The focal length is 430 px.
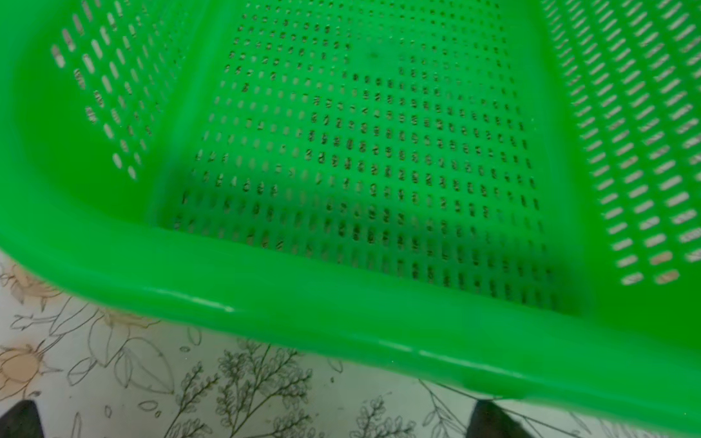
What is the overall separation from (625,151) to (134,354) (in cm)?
22.4

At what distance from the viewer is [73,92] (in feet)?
0.396

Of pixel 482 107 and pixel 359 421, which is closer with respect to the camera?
pixel 359 421

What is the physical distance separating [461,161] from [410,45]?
8.3cm

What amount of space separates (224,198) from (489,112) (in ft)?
0.508

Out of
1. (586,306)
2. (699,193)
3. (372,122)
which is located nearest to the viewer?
(699,193)

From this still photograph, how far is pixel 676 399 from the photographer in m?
0.097

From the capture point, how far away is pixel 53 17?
107 mm

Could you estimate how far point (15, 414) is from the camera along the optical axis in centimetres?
7.9

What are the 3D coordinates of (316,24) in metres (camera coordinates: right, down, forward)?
(-0.023, -0.115, 0.263)

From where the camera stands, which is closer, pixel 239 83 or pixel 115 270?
pixel 115 270

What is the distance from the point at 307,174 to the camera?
0.695 ft

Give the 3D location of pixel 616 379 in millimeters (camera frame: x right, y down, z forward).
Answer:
(47, 27, 95)

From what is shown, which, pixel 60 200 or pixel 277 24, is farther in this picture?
pixel 277 24

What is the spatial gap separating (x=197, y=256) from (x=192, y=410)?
0.094 meters

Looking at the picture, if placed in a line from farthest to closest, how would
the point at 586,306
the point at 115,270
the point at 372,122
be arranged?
1. the point at 372,122
2. the point at 586,306
3. the point at 115,270

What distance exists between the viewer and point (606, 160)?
22.7 centimetres

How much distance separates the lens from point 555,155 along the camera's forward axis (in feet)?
0.819

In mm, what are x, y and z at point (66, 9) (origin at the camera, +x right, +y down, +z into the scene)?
(-86, -59, 112)

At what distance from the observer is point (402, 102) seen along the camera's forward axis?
0.249m

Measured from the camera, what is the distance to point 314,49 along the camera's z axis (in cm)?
25.2

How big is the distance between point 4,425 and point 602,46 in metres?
0.284

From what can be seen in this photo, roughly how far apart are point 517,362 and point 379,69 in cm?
19.7
